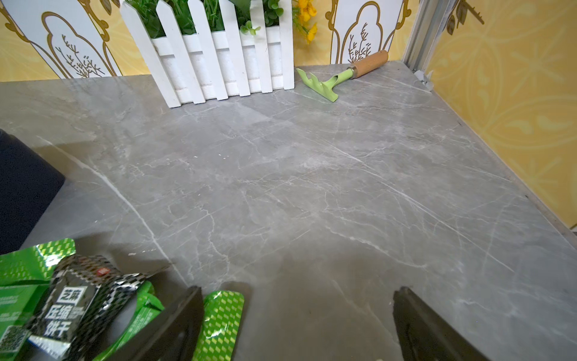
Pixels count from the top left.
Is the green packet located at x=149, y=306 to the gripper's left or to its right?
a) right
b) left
b) left
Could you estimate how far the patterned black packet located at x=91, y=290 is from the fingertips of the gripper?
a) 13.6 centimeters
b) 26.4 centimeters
a) 13.6 centimeters
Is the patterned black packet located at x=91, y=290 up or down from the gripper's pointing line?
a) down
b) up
a) down
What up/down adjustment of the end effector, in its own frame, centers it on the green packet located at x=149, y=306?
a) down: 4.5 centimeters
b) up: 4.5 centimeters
a) down: 4.5 centimeters
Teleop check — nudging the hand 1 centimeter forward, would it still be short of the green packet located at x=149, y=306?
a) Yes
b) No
a) Yes
